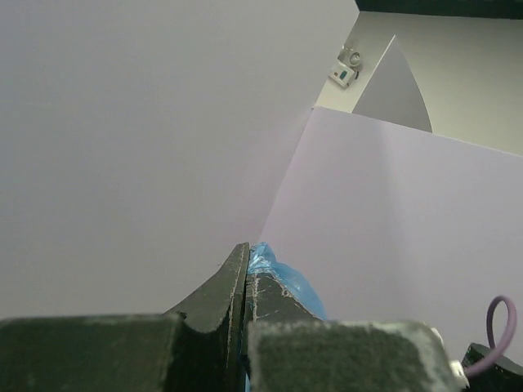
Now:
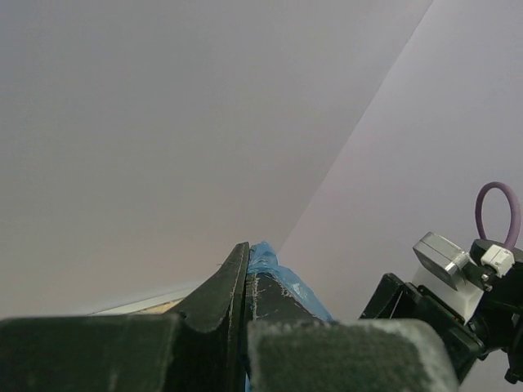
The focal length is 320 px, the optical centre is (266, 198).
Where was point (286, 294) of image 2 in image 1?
on the gripper
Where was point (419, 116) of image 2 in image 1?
[309, 223]
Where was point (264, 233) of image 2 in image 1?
hidden
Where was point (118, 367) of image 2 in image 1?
on the gripper
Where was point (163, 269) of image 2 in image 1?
out of view
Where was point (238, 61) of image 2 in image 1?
[135, 206]
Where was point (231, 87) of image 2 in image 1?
[132, 228]
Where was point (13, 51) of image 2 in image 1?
out of view
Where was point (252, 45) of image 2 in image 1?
[147, 192]
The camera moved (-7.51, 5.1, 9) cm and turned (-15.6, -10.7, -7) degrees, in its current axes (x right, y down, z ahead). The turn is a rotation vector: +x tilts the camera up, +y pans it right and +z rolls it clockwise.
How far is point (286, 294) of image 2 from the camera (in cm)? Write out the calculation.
Same point in image 1: it moves with the camera, so can't triangulate
Estimated depth ≈ 8.9 cm
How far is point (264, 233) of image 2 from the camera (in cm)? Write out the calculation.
Same point in image 1: hidden, so can't triangulate
Estimated depth ≈ 89.9 cm
